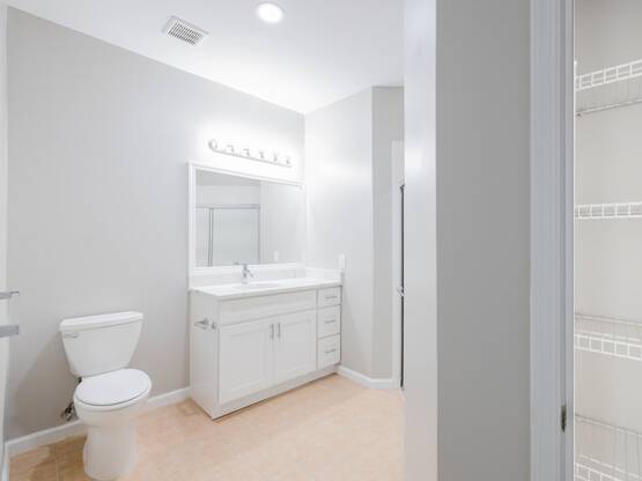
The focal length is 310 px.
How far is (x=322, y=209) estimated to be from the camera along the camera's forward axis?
10.9 feet

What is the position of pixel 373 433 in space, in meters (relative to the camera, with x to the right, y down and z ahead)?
(0.36, 1.32, 2.14)

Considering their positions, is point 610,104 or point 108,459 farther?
point 108,459

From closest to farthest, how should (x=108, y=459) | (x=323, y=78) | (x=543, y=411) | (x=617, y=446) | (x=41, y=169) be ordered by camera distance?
(x=543, y=411) → (x=617, y=446) → (x=108, y=459) → (x=41, y=169) → (x=323, y=78)

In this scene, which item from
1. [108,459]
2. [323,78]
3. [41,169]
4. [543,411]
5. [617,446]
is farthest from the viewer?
[323,78]

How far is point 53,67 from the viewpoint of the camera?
2.16m

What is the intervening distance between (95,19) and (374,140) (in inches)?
83.7

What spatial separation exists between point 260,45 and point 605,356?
8.67 feet

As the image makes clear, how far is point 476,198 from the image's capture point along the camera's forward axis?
0.84 meters

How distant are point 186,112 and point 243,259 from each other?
1.35 m

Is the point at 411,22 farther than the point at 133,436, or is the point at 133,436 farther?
the point at 133,436

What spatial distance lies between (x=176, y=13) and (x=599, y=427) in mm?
2968

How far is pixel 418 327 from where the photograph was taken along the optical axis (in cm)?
107

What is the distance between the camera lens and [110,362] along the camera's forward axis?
2.12m

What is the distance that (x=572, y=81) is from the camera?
0.72m

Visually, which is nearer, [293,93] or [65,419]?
[65,419]

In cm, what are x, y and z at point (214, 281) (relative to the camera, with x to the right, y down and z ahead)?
(-93, 36, 285)

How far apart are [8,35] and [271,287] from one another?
7.54 ft

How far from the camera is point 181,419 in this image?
2.37 m

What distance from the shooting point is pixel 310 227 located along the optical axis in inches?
136

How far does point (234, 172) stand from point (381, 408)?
240cm

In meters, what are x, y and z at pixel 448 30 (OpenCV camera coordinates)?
(0.37, -0.60, 0.88)

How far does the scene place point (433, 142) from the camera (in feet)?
3.08
